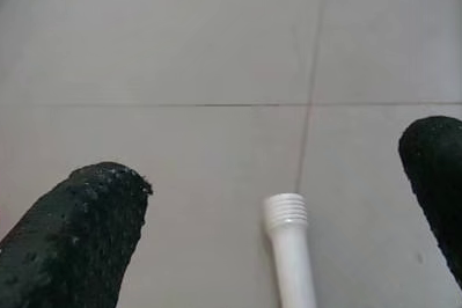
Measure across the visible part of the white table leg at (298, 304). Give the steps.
True size ≈ 4.1 cm
Edge pixels: (280, 307), (315, 302)
Apparent size = √((315 - 280)² + (307 - 302)²) = 35 px
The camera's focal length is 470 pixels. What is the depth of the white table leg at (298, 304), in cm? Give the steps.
Distance from the camera = focal length × true size / apparent size = 470 × 4.1 / 35 = 55.1 cm
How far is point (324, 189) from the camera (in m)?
0.605
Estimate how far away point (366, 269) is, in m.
0.539
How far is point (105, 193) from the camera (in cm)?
8.3
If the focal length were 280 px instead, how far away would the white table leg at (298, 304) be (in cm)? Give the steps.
Distance from the camera = focal length × true size / apparent size = 280 × 4.1 / 35 = 32.8 cm
